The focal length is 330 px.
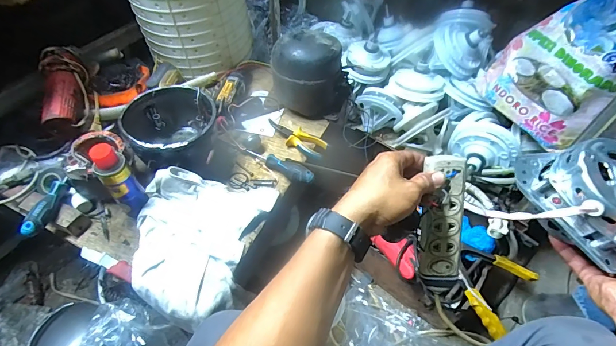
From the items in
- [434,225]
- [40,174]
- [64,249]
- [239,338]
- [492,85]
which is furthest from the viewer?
[64,249]

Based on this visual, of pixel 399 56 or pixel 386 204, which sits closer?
pixel 386 204

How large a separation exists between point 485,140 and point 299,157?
1.389 ft

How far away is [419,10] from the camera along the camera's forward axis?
115.0cm

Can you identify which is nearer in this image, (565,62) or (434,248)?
(434,248)

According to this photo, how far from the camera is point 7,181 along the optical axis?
0.62 m

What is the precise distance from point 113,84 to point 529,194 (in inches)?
32.91

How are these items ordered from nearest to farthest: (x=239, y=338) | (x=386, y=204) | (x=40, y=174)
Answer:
1. (x=239, y=338)
2. (x=386, y=204)
3. (x=40, y=174)

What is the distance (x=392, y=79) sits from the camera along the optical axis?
37.52 inches

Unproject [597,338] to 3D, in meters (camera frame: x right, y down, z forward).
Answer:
(0.295, 0.171, 0.351)

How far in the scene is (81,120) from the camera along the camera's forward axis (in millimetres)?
667

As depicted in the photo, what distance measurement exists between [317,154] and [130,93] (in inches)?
17.77

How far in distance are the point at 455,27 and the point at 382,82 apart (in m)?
0.23

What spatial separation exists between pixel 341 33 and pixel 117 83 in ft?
2.17

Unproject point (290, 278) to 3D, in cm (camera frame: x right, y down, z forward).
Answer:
(-1.7, 10.2, 31.8)

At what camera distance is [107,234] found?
23.80 inches

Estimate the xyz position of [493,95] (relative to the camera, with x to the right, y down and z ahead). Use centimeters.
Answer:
(41.9, -17.5, 78.3)

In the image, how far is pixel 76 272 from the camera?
0.89 meters

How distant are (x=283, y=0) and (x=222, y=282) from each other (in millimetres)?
1061

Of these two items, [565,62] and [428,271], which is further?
[565,62]

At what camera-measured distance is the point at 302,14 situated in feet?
4.15

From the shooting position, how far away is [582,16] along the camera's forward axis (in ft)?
2.25

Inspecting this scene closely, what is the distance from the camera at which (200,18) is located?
0.77 meters
